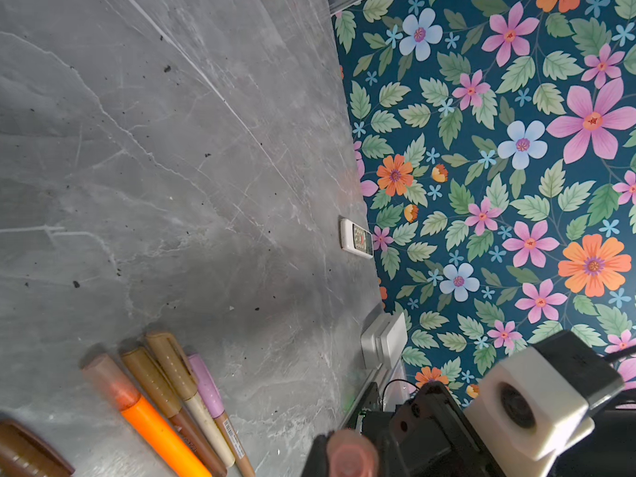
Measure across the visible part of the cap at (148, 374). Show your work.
Physical size ≈ 5.6 cm
Edge pixels: (131, 351), (177, 413)
Size in the image = sqrt((177 - 131)^2 + (413 - 351)^2) = 77 px
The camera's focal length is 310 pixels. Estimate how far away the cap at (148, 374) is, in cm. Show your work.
Distance from the camera = focal length * physical size / size in the image = 310 * 5.6 / 77 = 22.5 cm
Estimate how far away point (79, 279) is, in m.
0.200
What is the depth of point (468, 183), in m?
0.691
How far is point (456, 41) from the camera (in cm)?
63.7
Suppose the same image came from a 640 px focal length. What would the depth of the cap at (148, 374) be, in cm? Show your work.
Distance from the camera = focal length * physical size / size in the image = 640 * 5.6 / 77 = 46.5 cm
